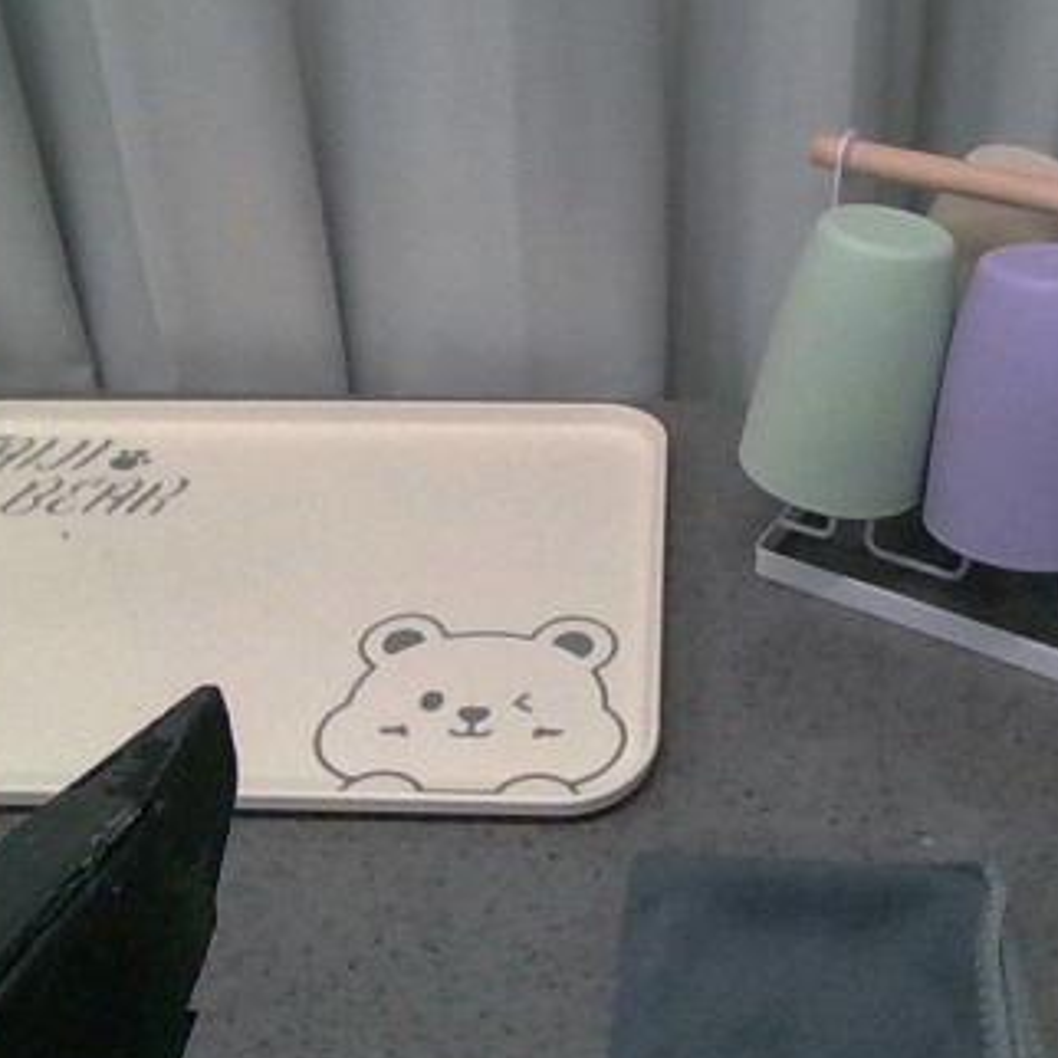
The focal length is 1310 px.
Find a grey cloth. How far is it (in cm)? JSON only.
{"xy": [823, 1020], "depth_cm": 37.5}
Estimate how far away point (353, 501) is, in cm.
63.0
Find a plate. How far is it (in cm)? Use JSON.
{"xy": [409, 586], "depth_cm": 56.8}
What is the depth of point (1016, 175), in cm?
49.4
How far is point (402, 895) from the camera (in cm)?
42.7
